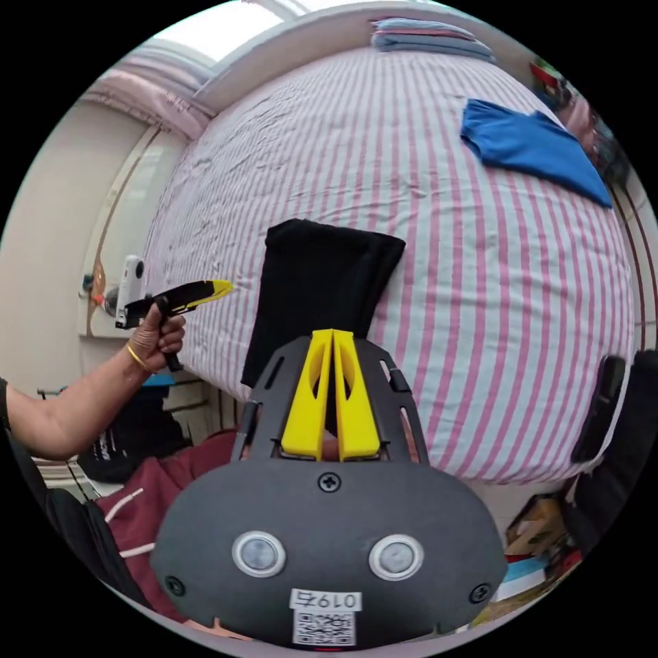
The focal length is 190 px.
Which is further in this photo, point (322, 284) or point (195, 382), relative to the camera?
point (195, 382)

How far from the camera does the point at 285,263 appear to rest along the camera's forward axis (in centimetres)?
35.6

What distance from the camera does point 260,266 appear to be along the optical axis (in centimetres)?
41.8

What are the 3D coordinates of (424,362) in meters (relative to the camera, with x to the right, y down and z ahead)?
(0.132, 0.042, 0.254)

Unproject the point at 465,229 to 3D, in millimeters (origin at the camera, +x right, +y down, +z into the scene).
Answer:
(204, -158, 225)

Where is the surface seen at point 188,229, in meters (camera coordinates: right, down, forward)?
(-0.673, -0.484, 0.675)

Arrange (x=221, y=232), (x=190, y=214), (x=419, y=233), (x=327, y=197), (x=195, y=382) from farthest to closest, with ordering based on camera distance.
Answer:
(x=195, y=382) > (x=190, y=214) > (x=221, y=232) > (x=327, y=197) > (x=419, y=233)

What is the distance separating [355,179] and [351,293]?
0.249m

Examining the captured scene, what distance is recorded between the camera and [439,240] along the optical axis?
246mm

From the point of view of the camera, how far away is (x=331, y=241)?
1.000ft

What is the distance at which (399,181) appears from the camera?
0.274 m

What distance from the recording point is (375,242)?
26.6 centimetres

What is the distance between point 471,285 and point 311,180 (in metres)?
0.401

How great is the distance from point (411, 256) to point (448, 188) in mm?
150

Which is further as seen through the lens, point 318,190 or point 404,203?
point 318,190

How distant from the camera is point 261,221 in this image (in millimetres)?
425

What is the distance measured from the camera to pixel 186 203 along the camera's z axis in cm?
73.6

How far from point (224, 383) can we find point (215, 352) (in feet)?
0.307

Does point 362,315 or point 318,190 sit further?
point 318,190

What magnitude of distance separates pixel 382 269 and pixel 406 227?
0.090m

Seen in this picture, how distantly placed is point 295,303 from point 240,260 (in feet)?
0.807

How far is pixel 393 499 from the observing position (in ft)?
0.131

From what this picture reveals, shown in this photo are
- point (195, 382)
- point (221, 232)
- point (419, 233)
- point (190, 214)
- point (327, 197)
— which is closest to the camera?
point (419, 233)
